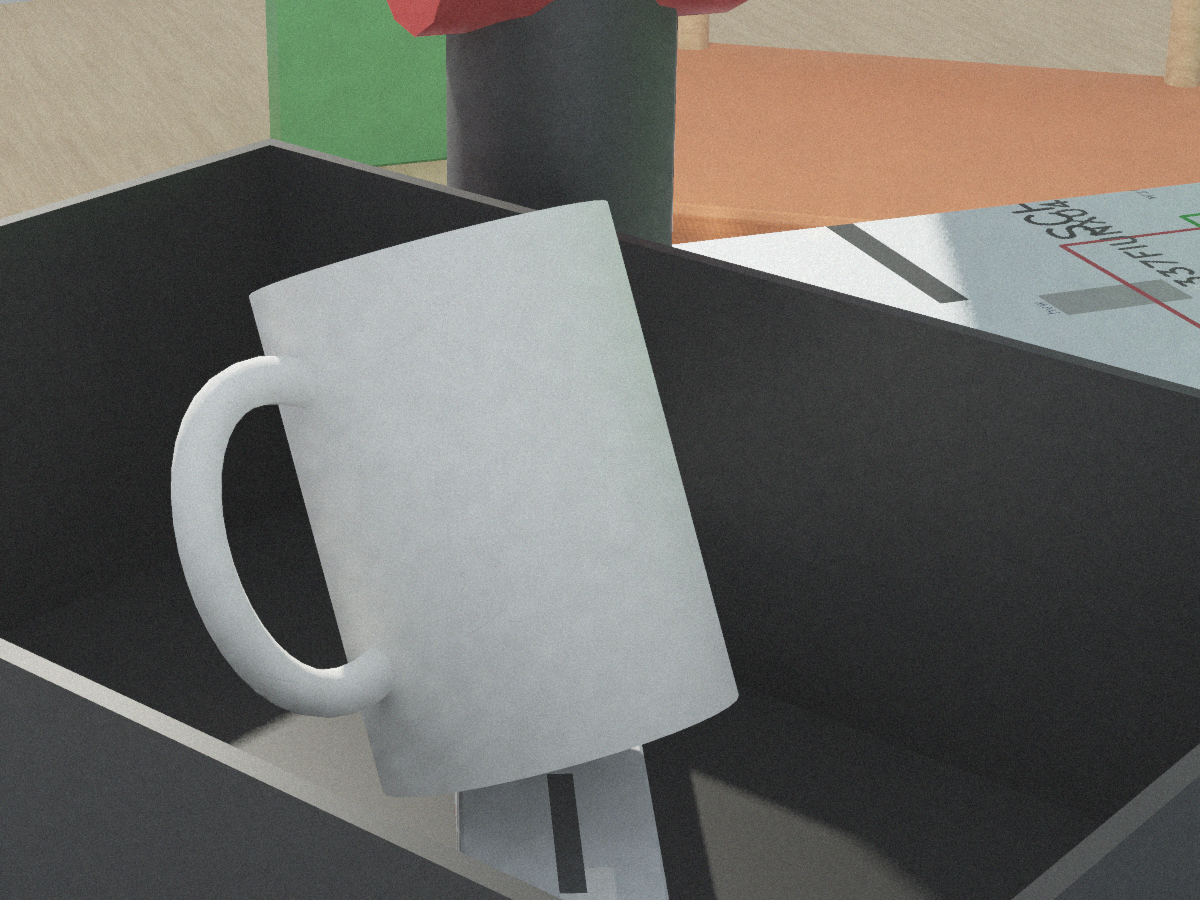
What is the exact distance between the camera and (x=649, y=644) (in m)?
0.53

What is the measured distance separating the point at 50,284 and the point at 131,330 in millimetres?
35

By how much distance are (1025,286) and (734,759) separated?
1.304 feet

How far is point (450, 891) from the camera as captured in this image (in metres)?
0.41

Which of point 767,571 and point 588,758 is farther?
point 767,571

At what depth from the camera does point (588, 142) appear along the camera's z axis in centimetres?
76.3

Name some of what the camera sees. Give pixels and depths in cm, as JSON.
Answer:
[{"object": "mug", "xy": [470, 505], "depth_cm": 52.1}]

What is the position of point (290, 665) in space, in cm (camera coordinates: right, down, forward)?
(-6.2, 4.3, 52.1)

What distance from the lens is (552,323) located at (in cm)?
52.7

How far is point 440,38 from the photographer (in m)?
3.24

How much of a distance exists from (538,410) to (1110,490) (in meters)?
0.16

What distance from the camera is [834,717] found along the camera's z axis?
68.6 centimetres

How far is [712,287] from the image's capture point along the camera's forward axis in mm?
668

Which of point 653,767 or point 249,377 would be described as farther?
point 653,767

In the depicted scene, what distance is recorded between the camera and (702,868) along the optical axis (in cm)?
61.9

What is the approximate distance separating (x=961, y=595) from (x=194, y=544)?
21.8 centimetres

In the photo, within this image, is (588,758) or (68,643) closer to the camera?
(588,758)

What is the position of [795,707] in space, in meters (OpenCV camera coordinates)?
(0.052, 0.069, 0.693)
